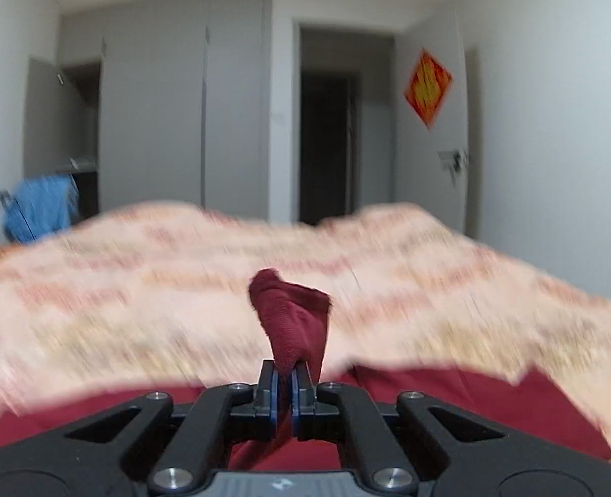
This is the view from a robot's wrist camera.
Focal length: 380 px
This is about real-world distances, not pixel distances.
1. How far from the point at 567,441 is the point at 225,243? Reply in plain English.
That's roughly 1.05 m.
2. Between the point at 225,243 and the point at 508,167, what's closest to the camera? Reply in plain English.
The point at 225,243 is nearer the lens.
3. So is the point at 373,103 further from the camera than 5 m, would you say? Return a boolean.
false
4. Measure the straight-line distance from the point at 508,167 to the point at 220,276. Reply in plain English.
approx 2.08 m
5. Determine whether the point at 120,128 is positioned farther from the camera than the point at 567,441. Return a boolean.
true
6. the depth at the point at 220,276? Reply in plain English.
Maybe 0.78 m.
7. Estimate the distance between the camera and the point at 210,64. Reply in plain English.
Close to 2.50 m.
